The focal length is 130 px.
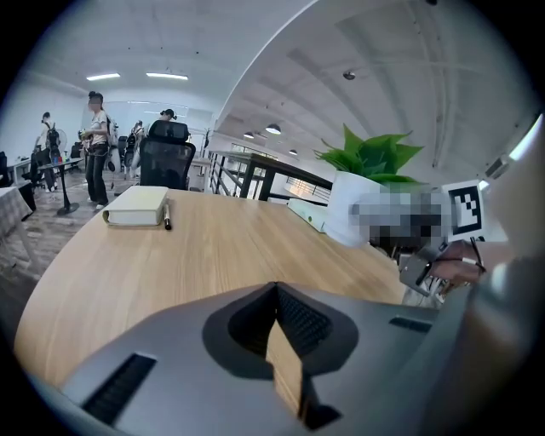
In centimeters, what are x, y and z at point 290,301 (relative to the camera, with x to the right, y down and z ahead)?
(1.3, 5.9, 8.3)

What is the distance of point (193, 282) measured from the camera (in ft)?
0.624

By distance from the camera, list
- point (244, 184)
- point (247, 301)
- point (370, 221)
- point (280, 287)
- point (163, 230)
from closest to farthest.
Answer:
point (247, 301), point (280, 287), point (370, 221), point (163, 230), point (244, 184)

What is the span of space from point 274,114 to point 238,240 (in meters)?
5.927

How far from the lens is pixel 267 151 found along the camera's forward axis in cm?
674.5

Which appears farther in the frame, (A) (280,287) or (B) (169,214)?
(B) (169,214)

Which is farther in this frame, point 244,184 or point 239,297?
point 244,184

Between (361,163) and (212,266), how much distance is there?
1.030ft

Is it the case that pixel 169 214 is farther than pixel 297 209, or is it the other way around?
pixel 297 209

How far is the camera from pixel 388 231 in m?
0.125

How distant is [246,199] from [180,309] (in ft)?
2.241

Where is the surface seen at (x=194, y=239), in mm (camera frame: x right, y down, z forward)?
(-195, 50, 287)

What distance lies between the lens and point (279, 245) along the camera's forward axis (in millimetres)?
385

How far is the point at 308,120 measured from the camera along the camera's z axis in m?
4.309

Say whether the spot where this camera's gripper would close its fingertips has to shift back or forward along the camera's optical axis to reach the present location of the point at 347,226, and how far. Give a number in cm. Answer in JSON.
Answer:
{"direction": "forward", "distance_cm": 5.0}

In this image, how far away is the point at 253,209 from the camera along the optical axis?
604 millimetres

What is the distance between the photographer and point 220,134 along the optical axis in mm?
5467

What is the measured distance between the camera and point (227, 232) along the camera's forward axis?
14.36 inches

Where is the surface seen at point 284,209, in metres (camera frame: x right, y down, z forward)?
(0.071, -0.064, 0.768)

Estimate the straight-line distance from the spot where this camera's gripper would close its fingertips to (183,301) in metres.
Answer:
0.168

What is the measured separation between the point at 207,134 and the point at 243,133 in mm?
2518

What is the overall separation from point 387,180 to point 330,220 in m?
0.094

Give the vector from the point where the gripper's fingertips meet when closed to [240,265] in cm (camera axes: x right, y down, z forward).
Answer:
(-7.9, 4.6, 15.5)

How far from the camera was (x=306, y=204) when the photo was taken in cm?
75.8

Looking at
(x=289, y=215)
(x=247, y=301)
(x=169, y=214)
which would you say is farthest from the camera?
(x=289, y=215)

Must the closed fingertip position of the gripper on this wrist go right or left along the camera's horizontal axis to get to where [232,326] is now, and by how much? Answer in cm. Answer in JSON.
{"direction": "left", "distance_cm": 3.0}

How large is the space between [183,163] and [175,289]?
1.245 meters
